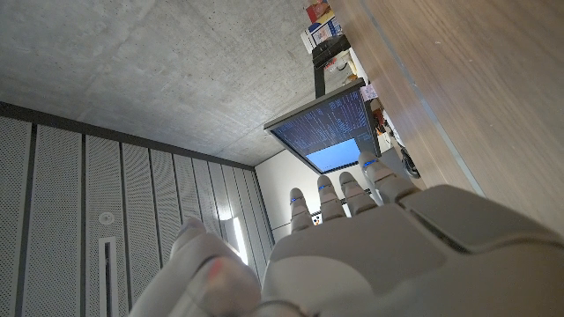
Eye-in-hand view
<question>How far away does the surface at (x=142, y=139) sit from the point where this was shot (feet)? Leave out the unit.</question>
<answer>5.3</answer>
<question>Estimate the distance that separates the surface at (x=92, y=301) and the surface at (x=427, y=185). Measure in feet. Leave out the unit.</question>
<answer>5.1</answer>
<question>So how far away from us is the surface at (x=270, y=178) in this picture (feet)? Leave out the unit.</question>
<answer>9.0</answer>
<question>Give an estimate of the distance between the surface at (x=112, y=131) and the surface at (x=270, y=178). Measure in feet. Leave out the unit.</question>
<answer>5.7</answer>
